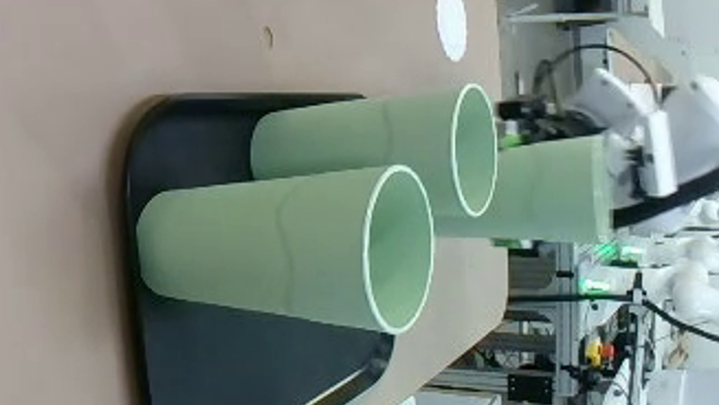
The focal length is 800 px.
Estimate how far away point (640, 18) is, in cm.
406.7
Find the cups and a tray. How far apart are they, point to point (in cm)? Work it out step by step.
Cups: at (284, 238), depth ≈ 40.0 cm
Tray: at (218, 399), depth ≈ 53.6 cm
Offset across the image ≈ 11.2 cm
Depth offset = 53.6 - 40.0 = 13.6 cm
Straight-line distance = sqrt(offset across the image^2 + depth offset^2) = sqrt(11.2^2 + 13.6^2) = 17.6 cm
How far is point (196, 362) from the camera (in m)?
0.515
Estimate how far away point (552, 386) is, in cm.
262.4
